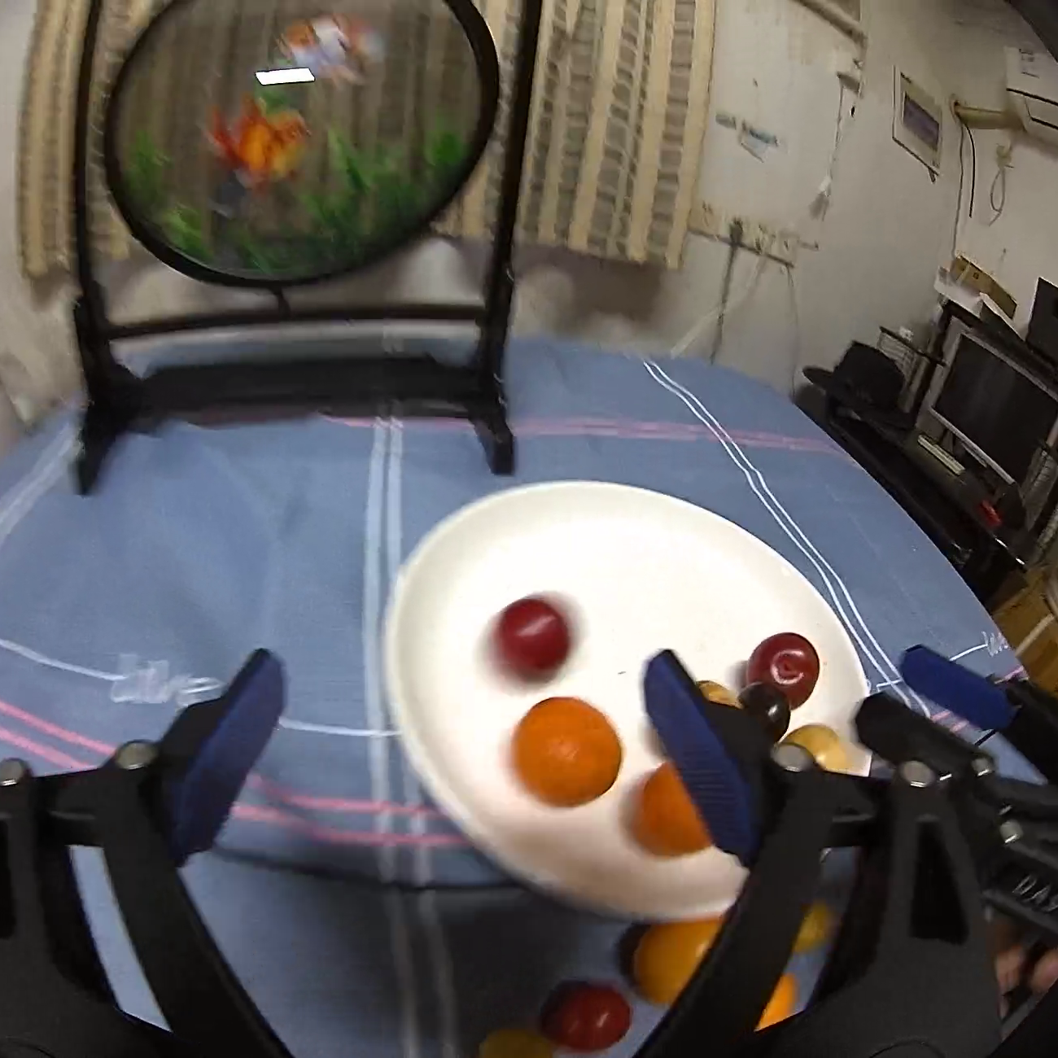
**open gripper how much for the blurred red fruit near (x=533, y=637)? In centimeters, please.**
3.5 cm or so.

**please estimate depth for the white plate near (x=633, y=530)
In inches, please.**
I'd say 12.0 in.

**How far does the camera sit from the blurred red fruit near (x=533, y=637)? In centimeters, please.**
20.5 cm from the camera.

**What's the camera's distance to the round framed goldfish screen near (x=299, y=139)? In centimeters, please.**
It's roughly 26.7 cm from the lens.

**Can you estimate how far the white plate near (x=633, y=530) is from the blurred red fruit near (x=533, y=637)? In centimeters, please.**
Around 13.4 cm, point to point.

